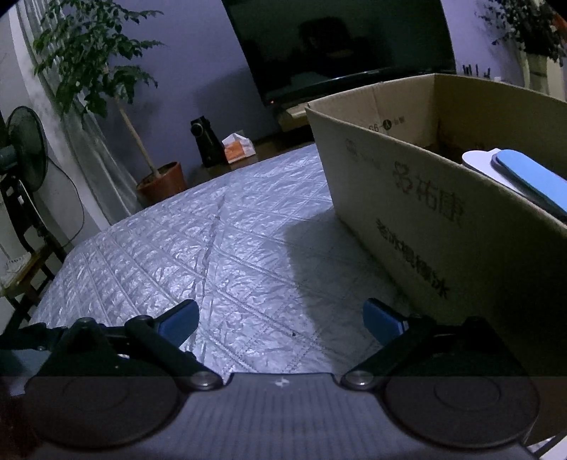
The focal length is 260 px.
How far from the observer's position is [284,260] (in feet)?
1.070

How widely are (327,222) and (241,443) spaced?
13.15 inches

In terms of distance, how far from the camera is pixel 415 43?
884mm

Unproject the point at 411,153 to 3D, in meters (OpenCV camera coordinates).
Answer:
(0.057, -0.039, 0.101)

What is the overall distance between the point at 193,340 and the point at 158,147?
141.0 cm

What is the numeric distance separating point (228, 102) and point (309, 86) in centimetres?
48.6

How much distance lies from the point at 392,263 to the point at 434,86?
0.286m

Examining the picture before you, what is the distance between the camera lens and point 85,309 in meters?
0.393

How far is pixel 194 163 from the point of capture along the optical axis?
4.677 feet

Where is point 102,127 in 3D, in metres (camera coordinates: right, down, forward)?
(-1.066, -0.684, 1.207)

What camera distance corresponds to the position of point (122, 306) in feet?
1.180

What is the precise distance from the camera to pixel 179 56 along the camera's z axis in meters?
1.092

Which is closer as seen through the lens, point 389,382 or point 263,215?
point 389,382

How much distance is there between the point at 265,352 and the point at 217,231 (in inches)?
9.93

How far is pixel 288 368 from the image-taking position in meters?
0.211

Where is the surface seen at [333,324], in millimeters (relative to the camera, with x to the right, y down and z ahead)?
(49, 76, 232)

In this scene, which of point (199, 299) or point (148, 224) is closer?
point (199, 299)

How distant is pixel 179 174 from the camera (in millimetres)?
1134

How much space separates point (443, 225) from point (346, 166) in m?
0.118

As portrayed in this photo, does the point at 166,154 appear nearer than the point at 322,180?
No

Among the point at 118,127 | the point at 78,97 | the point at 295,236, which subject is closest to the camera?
the point at 295,236

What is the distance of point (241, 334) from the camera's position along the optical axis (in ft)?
0.842

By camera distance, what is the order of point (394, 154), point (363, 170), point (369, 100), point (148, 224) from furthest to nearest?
point (148, 224) > point (369, 100) > point (363, 170) > point (394, 154)
